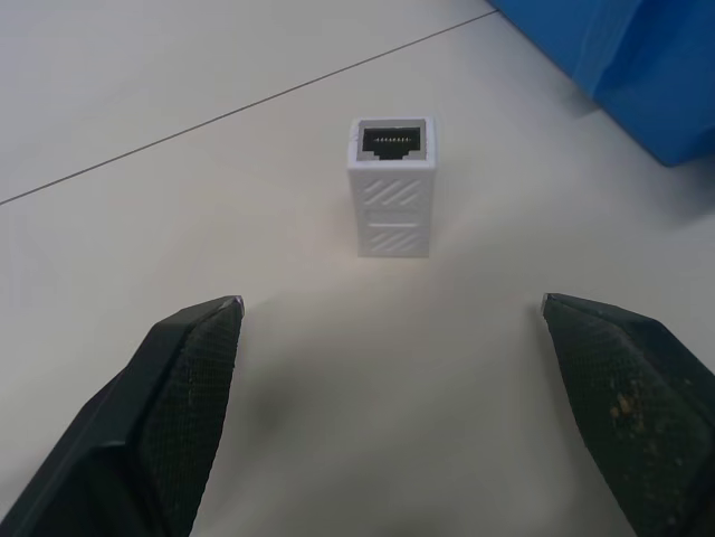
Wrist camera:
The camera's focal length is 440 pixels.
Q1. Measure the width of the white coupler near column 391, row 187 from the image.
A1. The white coupler near column 391, row 187 measures 0.019 m across.

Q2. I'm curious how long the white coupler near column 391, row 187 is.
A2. End to end, the white coupler near column 391, row 187 spans about 0.038 m.

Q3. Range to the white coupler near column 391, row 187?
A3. The image puts the white coupler near column 391, row 187 at a depth of 0.105 m.

